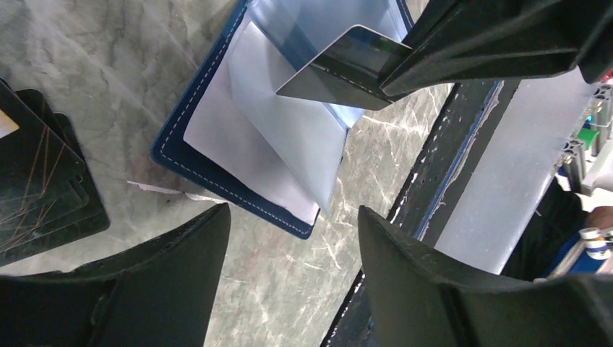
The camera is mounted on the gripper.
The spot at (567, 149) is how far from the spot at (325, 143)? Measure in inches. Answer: ~27.2 in
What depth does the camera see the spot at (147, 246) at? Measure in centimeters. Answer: 9.2 cm or so.
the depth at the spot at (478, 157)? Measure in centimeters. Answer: It's 36.0 cm away.
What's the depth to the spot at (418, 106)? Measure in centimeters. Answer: I'd estimate 25.4 cm.
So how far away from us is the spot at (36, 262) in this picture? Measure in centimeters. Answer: It's 12.7 cm away.
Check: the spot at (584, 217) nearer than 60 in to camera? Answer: yes
